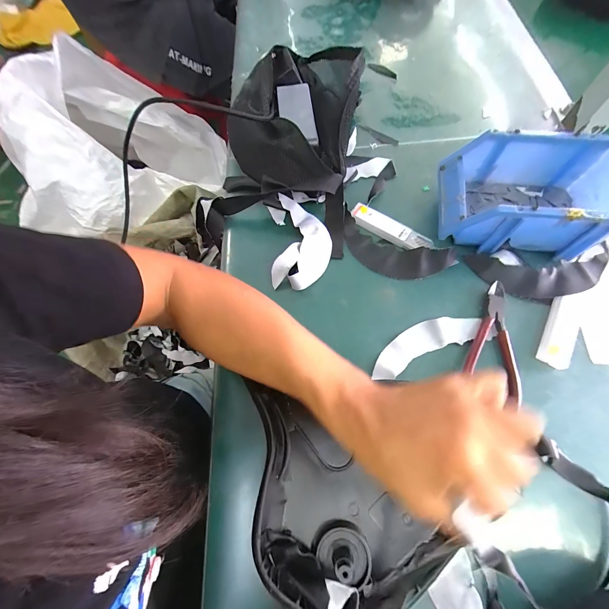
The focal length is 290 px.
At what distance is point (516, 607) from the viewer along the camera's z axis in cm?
23.7

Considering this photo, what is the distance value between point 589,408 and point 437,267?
0.203 m

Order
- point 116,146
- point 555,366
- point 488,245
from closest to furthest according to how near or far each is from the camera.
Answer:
point 555,366, point 488,245, point 116,146

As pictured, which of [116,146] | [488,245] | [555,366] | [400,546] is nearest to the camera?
[400,546]

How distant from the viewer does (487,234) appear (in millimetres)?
333

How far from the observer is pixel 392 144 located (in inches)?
17.44

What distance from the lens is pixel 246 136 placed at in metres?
0.397

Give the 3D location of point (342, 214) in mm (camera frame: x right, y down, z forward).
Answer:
(50, -119, 386)

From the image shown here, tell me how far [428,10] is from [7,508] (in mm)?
982

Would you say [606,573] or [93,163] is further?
[93,163]

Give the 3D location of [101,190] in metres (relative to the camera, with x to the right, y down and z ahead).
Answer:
(-0.570, -0.320, 0.822)

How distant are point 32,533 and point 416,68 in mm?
1004

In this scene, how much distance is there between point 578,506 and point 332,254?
337 mm

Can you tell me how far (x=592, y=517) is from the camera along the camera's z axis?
0.832 feet

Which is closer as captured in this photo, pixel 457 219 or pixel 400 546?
pixel 400 546

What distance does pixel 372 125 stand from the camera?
474 millimetres

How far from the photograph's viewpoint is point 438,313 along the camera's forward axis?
0.333 m

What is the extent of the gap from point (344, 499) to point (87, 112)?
4.467ft

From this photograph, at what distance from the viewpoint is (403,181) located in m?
0.417

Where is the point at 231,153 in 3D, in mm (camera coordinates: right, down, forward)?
(-110, -228, 440)

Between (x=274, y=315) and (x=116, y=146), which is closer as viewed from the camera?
(x=274, y=315)

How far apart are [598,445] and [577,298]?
148mm

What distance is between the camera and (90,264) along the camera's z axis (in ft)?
0.650
